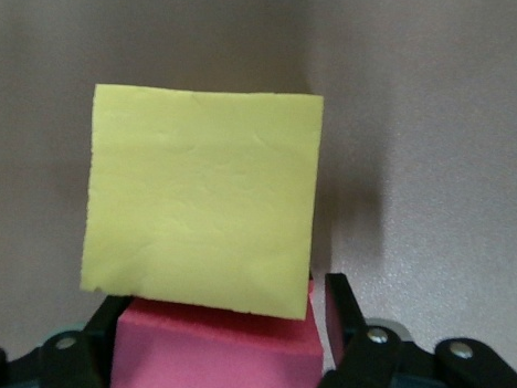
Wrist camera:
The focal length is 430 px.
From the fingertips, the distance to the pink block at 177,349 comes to 4.9 cm.
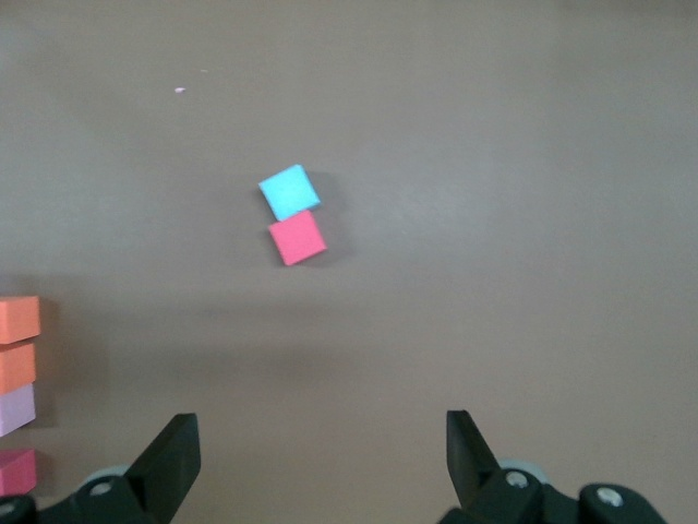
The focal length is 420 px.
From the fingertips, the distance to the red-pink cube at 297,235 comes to 43.0 cm.
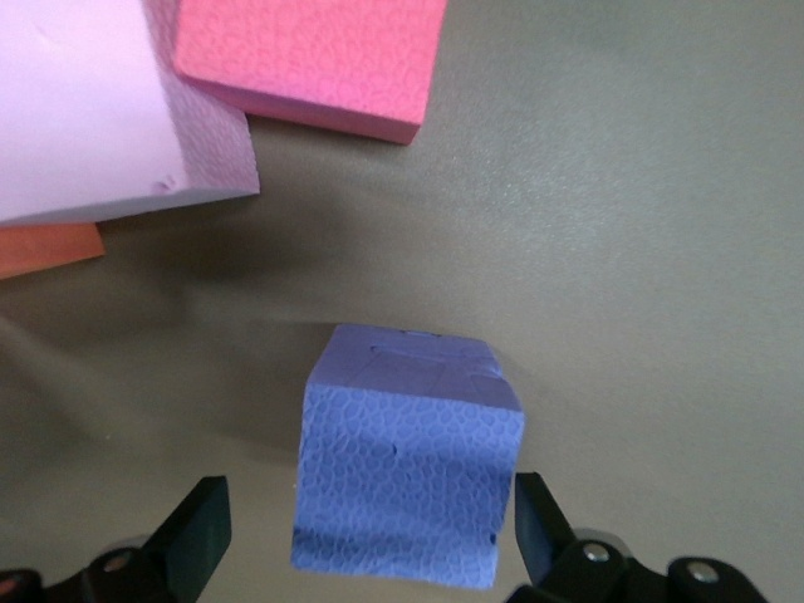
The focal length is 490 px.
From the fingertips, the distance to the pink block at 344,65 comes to 12.6 cm.
